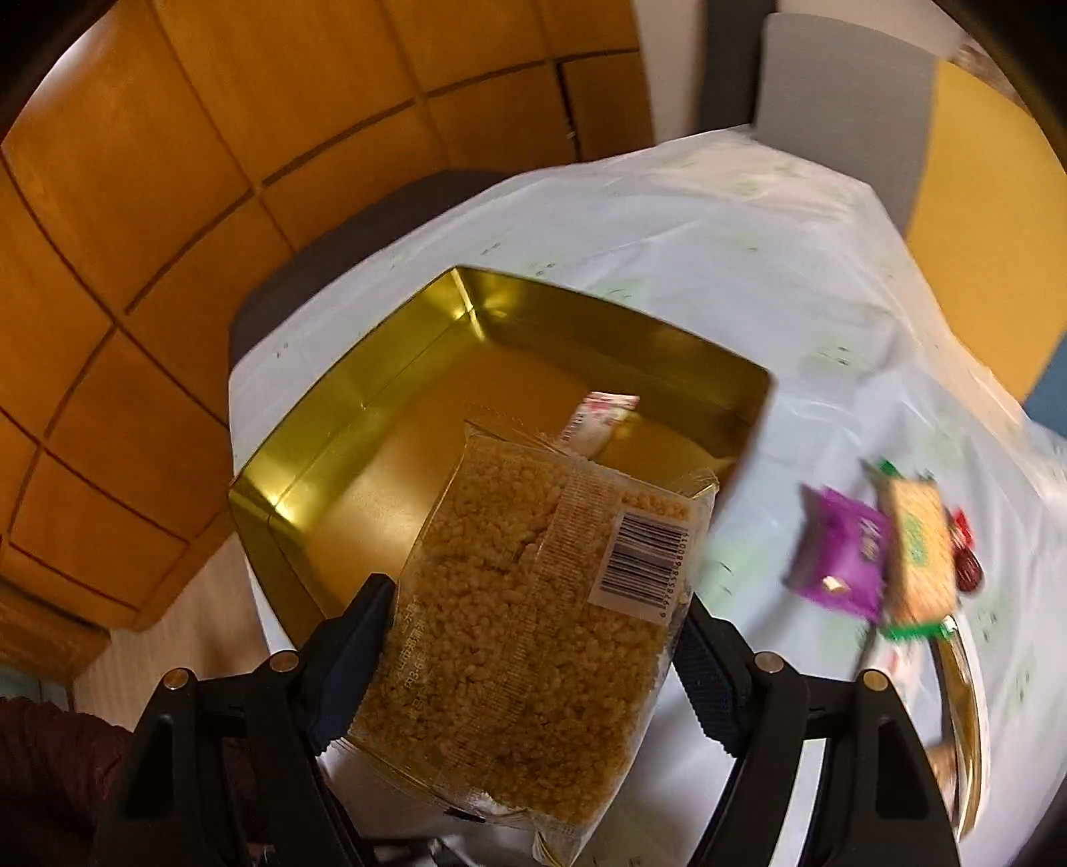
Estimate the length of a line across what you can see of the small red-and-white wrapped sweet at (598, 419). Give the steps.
True size ≈ 2.8 cm
Edge pixels: (579, 404), (613, 432)
Apparent size = sqrt((613 - 579)^2 + (432 - 404)^2) = 44 px
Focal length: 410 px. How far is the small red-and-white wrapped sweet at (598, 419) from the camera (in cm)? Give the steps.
Depth = focal length * true size / apparent size = 410 * 2.8 / 44 = 26.1 cm
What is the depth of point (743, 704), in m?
0.06
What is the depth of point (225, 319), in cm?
65.0
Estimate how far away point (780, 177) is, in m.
0.39
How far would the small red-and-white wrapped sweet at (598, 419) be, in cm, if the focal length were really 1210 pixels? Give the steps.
Depth = focal length * true size / apparent size = 1210 * 2.8 / 44 = 77.0 cm
